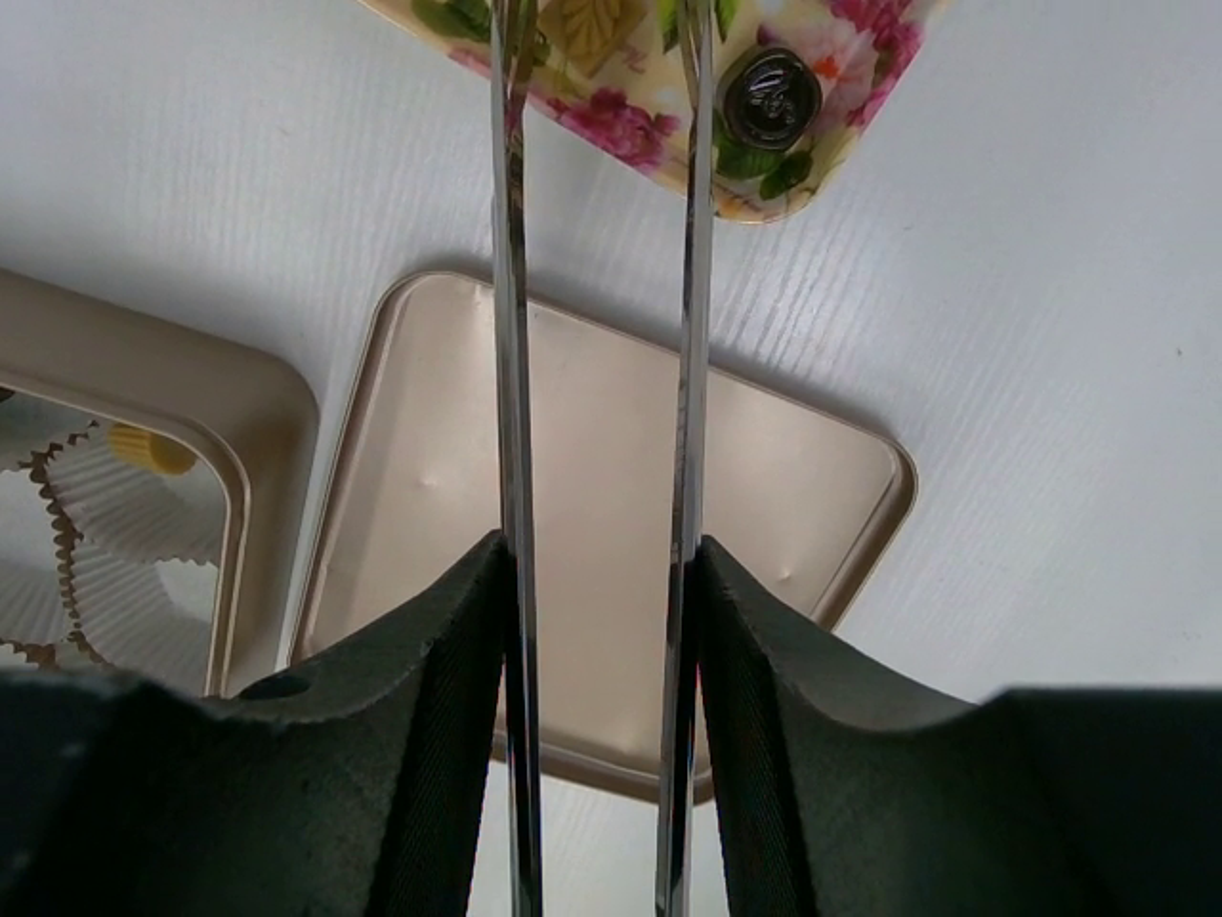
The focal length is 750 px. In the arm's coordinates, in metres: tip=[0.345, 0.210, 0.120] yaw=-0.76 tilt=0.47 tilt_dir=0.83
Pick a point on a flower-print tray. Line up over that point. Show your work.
Flower-print tray: at (608, 67)
Spot straight below the gripper: (609, 385)
Error right in the picture ~ 0.000 m
Error up in the picture ~ 0.093 m
Picture right, in the arm's axes = (cos(yaw), sin(yaw)) = (cos(-0.76), sin(-0.76)) = (0.725, -0.689)
Picture up, in the arm's axes = (-sin(yaw), cos(yaw)) = (0.689, 0.725)
Move = error right * picture right + error up * picture up = 0.000 * (0.725, -0.689) + 0.093 * (0.689, 0.725) = (0.064, 0.067) m
New position = tip + move = (0.345, 0.210) + (0.064, 0.067) = (0.409, 0.277) m
Length of the move = sqrt(0.064**2 + 0.067**2) = 0.093 m
Lined up already (within 0.02 m)? 0.093 >= 0.02, so no
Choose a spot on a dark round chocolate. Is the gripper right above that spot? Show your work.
Dark round chocolate: at (770, 94)
Spot straight below the gripper: (609, 385)
Error right in the picture ~ 0.042 m
Error up in the picture ~ 0.087 m
Picture right, in the arm's axes = (cos(yaw), sin(yaw)) = (cos(-0.76), sin(-0.76)) = (0.725, -0.689)
Picture up, in the arm's axes = (-sin(yaw), cos(yaw)) = (0.689, 0.725)
Move = error right * picture right + error up * picture up = 0.042 * (0.725, -0.689) + 0.087 * (0.689, 0.725) = (0.090, 0.034) m
New position = tip + move = (0.345, 0.210) + (0.090, 0.034) = (0.435, 0.244) m
Length of the move = sqrt(0.090**2 + 0.034**2) = 0.096 m
Lined up (within 0.02 m)? 0.096 >= 0.02, so no
